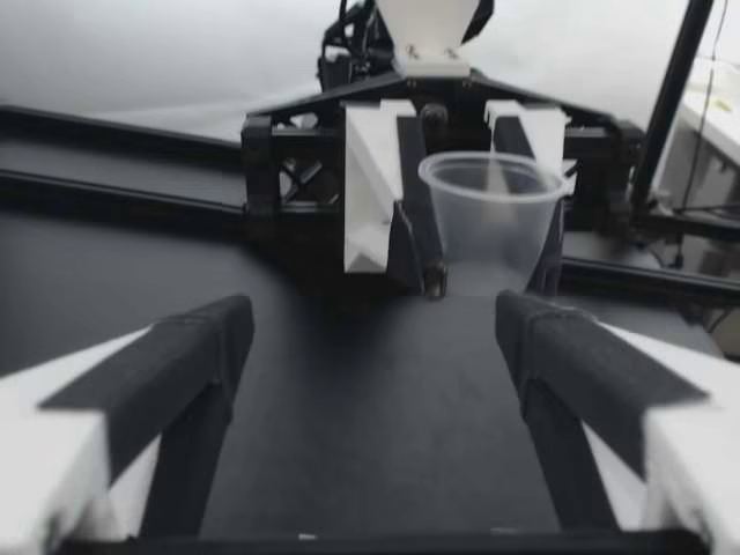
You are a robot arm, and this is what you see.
The camera sees the spot at x=495, y=392 at a depth of 49.5 cm.
From the spot at x=60, y=206 to the spot at x=50, y=192 it is 1.4 cm.
Depth-wise, of the spot at x=50, y=192 and the spot at x=89, y=311, the nearer is the spot at x=89, y=311.
The camera sees the spot at x=320, y=375 at a depth of 48.4 cm.
The vector from the spot at x=495, y=392 to the spot at x=261, y=393 has a length of 15.4 cm.
The nearer to the camera, of the spot at x=60, y=206 and the spot at x=261, y=393, is the spot at x=261, y=393.
The range from the camera to the spot at x=256, y=470 is 40.4 cm.
